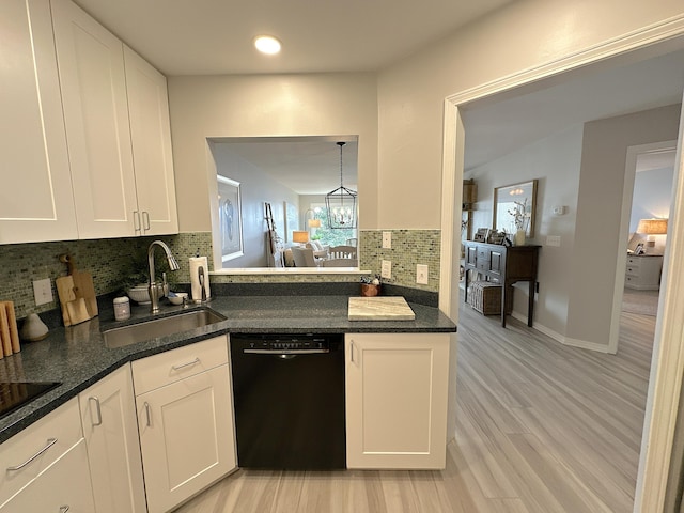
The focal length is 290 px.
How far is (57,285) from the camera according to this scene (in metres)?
1.42

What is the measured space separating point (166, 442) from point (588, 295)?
3926mm

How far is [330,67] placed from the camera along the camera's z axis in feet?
5.92

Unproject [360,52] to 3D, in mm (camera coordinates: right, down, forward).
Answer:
(107, -1161, 1646)

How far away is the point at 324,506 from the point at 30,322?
5.33 feet

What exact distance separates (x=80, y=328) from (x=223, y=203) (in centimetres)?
241

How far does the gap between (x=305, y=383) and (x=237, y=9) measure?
182cm

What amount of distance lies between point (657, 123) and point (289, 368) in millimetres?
3859

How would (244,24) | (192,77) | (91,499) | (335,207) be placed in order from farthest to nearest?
(335,207), (192,77), (244,24), (91,499)

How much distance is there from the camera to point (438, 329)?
56.6 inches

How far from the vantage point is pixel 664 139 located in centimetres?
266

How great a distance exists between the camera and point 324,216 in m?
10.7

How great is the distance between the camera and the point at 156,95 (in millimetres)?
1771

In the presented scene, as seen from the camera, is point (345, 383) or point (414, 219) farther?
point (414, 219)

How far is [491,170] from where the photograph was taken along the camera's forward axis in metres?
4.87

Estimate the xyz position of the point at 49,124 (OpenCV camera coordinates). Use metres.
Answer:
(-1.16, -0.52, 1.15)

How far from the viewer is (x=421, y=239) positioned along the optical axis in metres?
1.77

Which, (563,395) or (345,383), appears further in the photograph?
(563,395)

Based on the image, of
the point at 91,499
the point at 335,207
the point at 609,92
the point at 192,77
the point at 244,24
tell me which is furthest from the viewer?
the point at 335,207

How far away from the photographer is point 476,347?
3199mm

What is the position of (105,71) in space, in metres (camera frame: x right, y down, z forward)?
(-1.15, -0.90, 1.40)

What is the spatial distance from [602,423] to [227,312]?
2.65 metres

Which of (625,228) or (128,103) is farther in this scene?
(625,228)
